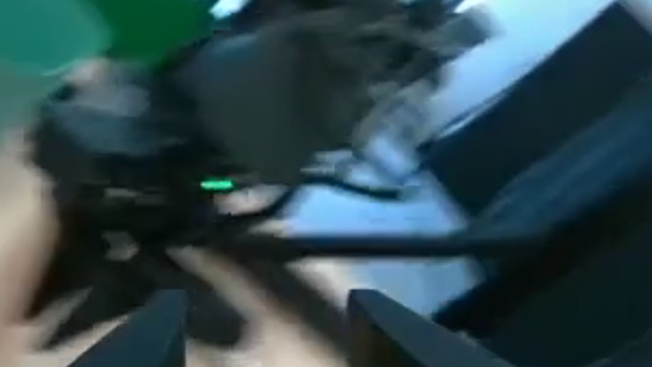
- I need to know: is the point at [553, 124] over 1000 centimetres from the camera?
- No.
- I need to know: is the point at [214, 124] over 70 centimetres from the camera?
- No.
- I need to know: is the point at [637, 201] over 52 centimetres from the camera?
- Yes.
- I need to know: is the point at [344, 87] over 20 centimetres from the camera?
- Yes.
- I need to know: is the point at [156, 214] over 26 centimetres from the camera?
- Yes.
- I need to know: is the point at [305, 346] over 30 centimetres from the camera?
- Yes.
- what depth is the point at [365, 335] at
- 9.7 centimetres.
